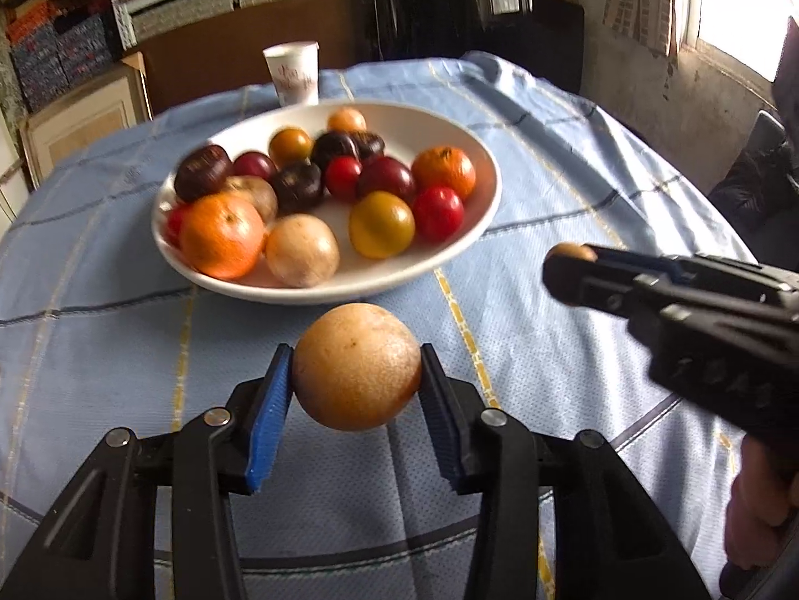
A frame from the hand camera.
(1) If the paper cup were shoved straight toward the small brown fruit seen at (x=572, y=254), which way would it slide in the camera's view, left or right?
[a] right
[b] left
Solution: [a]
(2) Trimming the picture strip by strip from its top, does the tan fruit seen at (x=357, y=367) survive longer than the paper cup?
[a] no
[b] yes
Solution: [b]
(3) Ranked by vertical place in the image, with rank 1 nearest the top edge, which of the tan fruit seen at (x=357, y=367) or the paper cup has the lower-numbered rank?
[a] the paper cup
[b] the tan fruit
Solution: [a]
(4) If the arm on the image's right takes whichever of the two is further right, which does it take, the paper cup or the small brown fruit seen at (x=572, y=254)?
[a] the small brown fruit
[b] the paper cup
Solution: [a]
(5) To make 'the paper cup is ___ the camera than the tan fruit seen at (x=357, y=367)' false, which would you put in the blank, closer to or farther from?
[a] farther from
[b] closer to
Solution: [b]
